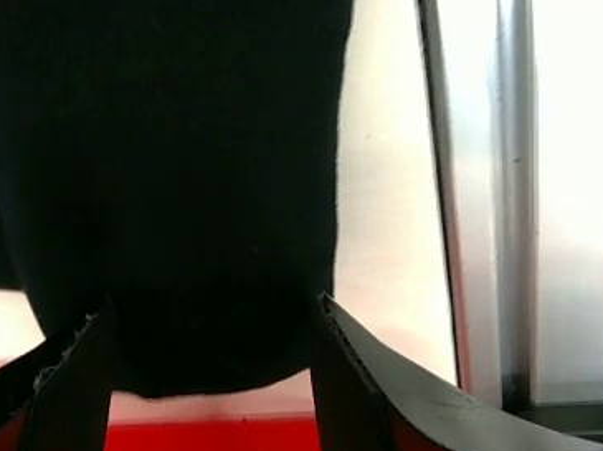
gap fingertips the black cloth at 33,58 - 65 mm.
